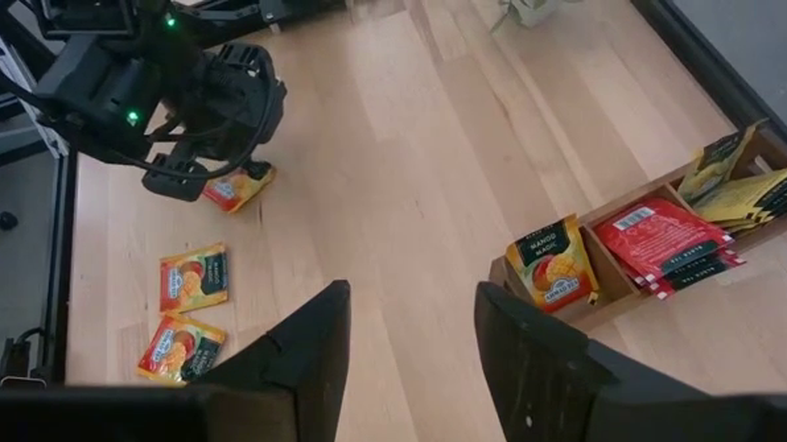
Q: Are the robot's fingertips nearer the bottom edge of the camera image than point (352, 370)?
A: Nope.
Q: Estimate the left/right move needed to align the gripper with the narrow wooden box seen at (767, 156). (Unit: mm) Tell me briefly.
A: I'd say 308 mm to the right.
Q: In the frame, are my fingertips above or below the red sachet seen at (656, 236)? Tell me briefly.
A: The fingertips appear below the red sachet seen at (656, 236) in the frame.
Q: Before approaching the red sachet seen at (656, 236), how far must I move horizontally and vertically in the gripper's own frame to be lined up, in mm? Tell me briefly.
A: Go 207 mm to the right and 62 mm down.
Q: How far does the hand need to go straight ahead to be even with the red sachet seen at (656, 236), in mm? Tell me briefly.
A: Roughly 214 mm.
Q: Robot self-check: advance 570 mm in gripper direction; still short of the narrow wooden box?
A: Nope
